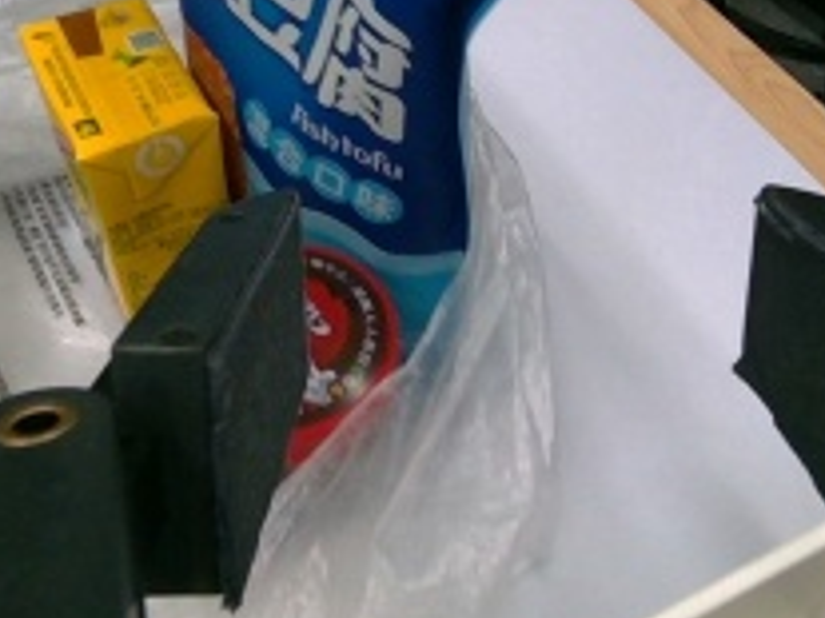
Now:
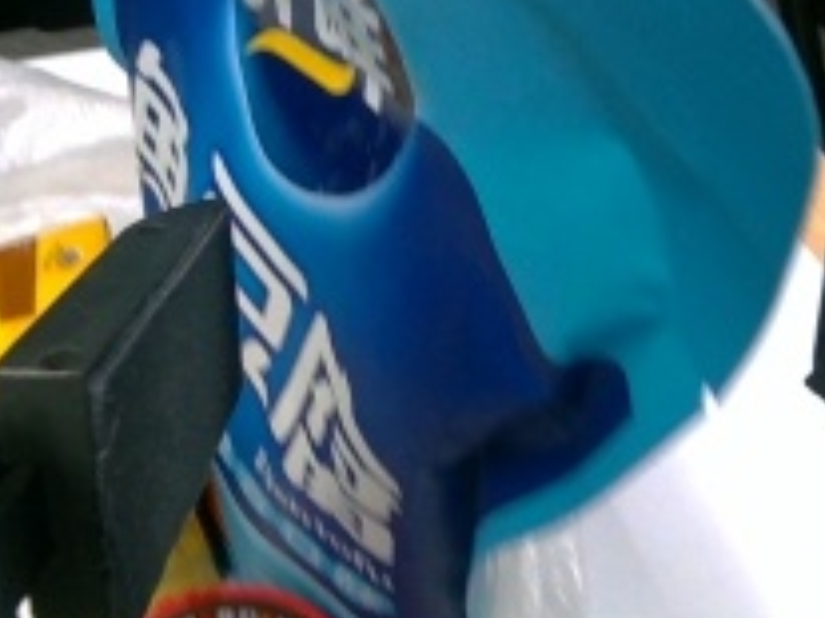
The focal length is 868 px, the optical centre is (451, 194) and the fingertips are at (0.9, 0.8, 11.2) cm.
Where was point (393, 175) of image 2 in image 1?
out of view
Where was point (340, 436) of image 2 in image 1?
[365, 32]
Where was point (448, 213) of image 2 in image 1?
out of view
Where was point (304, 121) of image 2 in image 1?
out of view
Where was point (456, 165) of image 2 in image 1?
out of view
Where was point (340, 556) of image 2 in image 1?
[361, 166]
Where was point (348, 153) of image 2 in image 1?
out of view
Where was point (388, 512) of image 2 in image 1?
[401, 74]
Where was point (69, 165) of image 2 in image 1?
out of view
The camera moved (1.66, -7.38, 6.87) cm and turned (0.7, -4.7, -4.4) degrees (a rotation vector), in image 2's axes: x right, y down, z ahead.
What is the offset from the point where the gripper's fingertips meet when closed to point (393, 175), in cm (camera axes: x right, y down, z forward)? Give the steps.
Match in image 1: out of view, so can't triangulate
Depth by eye ~ 12.2 cm
Right of the camera = (x - centre x) * depth / focal length = (393 - 451) * 12.2 / 868 = -0.8 cm
Down from the camera = (y - centre y) * depth / focal length = (175 - 194) * 12.2 / 868 = -0.3 cm
From the fingertips = (right, down, depth) - fingertips = (-0.8, -0.3, 12.2) - (0.9, 0.8, 11.2) = (-1.7, -1.1, 1.0) cm
Between the fingers? maybe
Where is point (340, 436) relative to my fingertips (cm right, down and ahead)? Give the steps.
Match in image 1: (365, 32)
Lens distortion: small
Corrected for the turn = (365, 32) rotated by (-0.7, 4.7, 4.4) degrees = (449, 40)
Shift in y = 40 - 436 = -396 px
Pixels from centre = 40 - 194 = -154 px
Depth = (focal length * move down - pixels from centre * move ahead) / shift = (868 * (-7.38) - (-154) * 6.87) / (-396) = (-6405.84 - (-1057.98)) / (-396) = -5347.86 / (-396) = 13.5 cm
Right of the camera = (x - centre x) * depth / focal length = (340 - 451) * 13.5 / 868 = -1.7 cm
Down from the camera = (y - centre y) * depth / focal length = (436 - 194) * 13.5 / 868 = 3.8 cm
From the fingertips = (right, down, depth) - fingertips = (-1.7, 3.8, 13.5) - (0.9, 0.8, 11.2) = (-2.6, 3.0, 2.3) cm
Between the fingers? no
